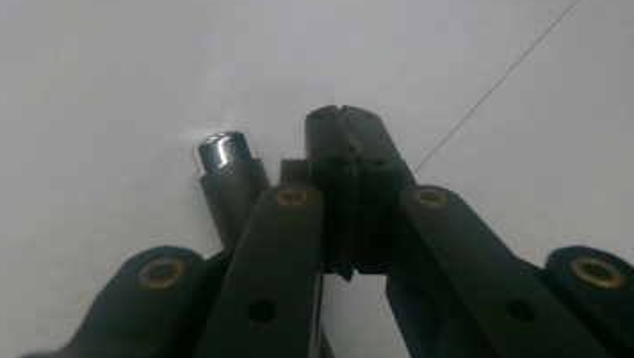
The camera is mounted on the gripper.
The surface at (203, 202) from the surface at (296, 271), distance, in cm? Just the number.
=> 7.0
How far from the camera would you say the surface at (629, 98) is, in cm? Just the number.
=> 15.5
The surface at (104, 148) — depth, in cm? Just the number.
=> 12.0
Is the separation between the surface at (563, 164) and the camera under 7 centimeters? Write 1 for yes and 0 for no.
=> 0
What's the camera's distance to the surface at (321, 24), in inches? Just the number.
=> 5.5
